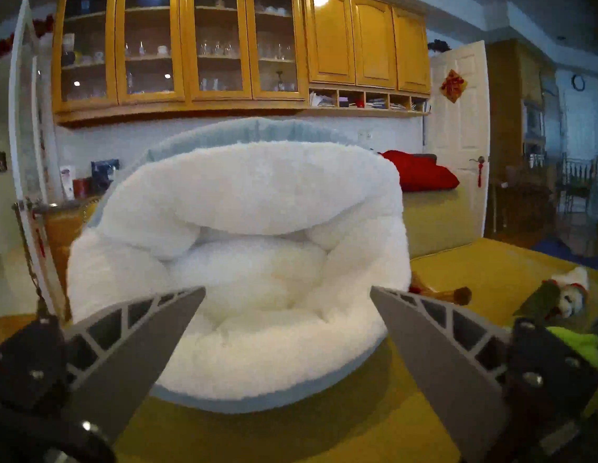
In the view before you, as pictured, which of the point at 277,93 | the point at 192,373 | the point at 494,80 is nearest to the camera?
the point at 192,373

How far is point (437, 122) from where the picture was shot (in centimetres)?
256.4

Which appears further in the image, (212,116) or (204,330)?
(212,116)

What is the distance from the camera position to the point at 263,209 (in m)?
0.35

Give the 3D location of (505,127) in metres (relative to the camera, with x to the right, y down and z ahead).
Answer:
(2.625, -1.285, 2.831)

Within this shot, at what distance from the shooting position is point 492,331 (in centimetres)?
6.4

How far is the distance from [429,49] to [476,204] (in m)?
1.77

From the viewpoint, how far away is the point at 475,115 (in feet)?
7.20

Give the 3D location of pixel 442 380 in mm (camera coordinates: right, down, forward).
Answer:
(41, 42, 67)

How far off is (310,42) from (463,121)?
5.510 ft

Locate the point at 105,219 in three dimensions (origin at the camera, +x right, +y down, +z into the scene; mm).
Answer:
(-256, -14, 304)

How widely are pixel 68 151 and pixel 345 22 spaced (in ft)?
7.53

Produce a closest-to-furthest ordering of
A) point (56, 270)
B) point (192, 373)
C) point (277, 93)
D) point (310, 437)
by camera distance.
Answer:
point (192, 373), point (310, 437), point (56, 270), point (277, 93)

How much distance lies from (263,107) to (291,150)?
1.62 m

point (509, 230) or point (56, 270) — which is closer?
point (56, 270)

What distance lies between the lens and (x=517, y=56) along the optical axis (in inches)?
94.21

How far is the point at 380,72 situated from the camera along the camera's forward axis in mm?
2019

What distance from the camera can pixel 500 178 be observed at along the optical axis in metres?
2.97

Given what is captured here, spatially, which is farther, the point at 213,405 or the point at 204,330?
the point at 204,330

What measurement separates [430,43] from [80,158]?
11.572ft

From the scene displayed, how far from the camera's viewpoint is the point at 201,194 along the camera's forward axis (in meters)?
0.31

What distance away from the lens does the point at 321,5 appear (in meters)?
1.67

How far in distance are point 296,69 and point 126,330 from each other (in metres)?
2.08
